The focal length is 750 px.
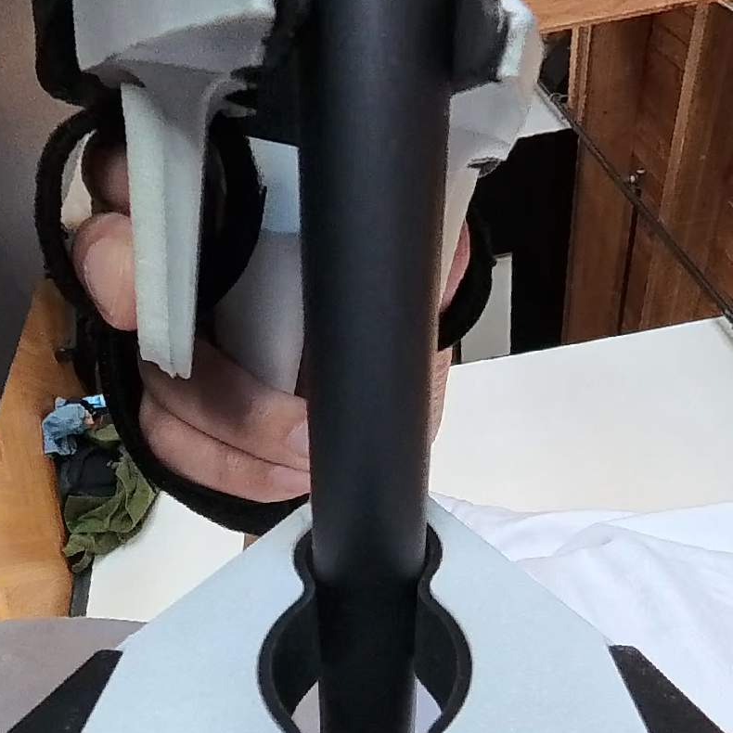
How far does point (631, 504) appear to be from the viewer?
2.73 metres

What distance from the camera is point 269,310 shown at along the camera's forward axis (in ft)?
0.57

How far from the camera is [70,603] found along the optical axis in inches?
105.91

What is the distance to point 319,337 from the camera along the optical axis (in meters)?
0.10

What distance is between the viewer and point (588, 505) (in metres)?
2.76

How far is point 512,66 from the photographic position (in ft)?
0.28

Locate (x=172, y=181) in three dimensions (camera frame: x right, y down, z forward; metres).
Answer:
(-0.027, -0.023, 0.116)

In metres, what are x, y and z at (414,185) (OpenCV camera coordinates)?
(0.005, -0.017, 0.089)

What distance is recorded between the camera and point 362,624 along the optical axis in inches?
4.08

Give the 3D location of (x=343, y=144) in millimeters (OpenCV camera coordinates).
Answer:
(-2, -21, 87)

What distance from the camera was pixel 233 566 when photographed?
107mm

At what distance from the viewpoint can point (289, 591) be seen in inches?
3.99
